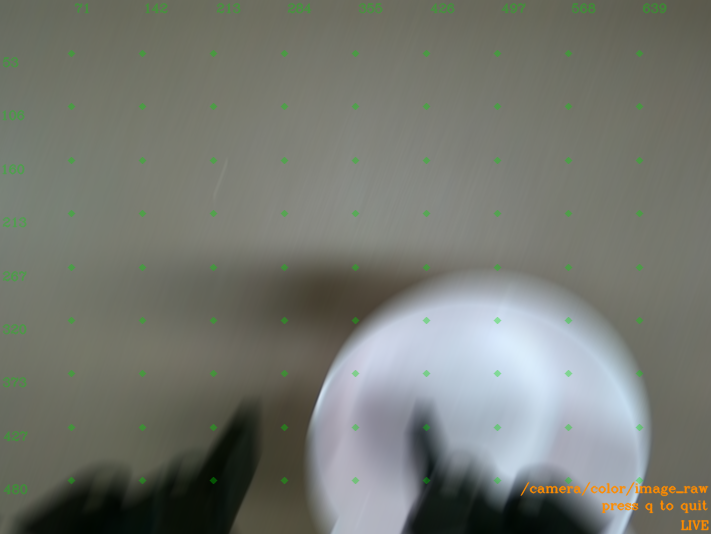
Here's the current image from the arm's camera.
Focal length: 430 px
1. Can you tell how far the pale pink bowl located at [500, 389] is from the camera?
roughly 19.4 centimeters
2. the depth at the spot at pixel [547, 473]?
roughly 18.8 centimeters
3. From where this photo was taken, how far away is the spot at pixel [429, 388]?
roughly 19.5 centimeters
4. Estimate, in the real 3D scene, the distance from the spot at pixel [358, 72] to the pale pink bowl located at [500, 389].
roughly 15.5 centimeters
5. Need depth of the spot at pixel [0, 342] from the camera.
roughly 19.7 centimeters
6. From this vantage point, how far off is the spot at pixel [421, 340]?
roughly 19.3 centimeters
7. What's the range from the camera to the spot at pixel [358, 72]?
roughly 18.9 centimeters
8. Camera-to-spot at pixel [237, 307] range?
roughly 19.5 centimeters
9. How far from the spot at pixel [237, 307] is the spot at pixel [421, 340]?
roughly 8.5 centimeters
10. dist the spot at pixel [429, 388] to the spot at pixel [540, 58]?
roughly 15.5 centimeters
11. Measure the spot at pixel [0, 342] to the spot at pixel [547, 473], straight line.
roughly 25.5 centimeters
